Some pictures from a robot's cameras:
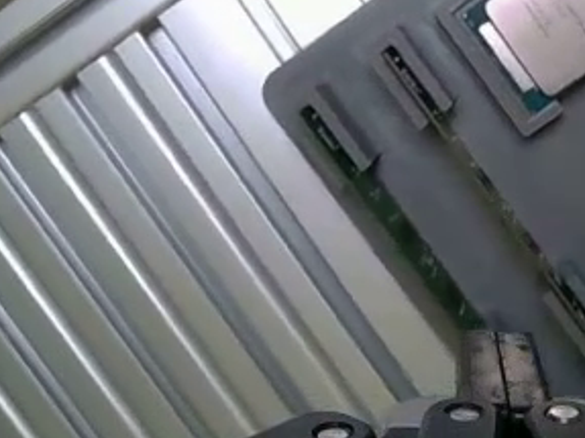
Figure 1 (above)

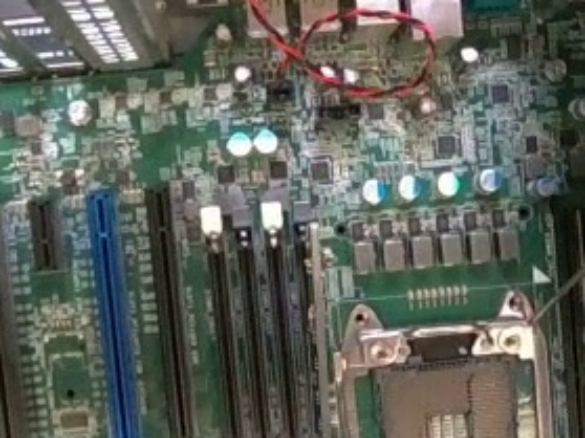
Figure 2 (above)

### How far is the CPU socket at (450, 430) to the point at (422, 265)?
Roughly 6.2 cm

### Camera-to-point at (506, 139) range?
Roughly 30.8 cm

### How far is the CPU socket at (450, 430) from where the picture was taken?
Roughly 29.9 cm

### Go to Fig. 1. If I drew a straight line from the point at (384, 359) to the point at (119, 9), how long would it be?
Roughly 17.4 cm

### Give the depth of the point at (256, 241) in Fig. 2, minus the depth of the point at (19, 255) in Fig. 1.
-5.6 cm

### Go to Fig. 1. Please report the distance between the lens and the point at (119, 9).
Roughly 32.3 cm

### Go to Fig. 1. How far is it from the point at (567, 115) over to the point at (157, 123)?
Roughly 16.1 cm

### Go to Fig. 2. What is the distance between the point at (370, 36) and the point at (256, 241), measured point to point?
Roughly 8.1 cm

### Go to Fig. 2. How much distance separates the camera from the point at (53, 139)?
Roughly 29.9 cm

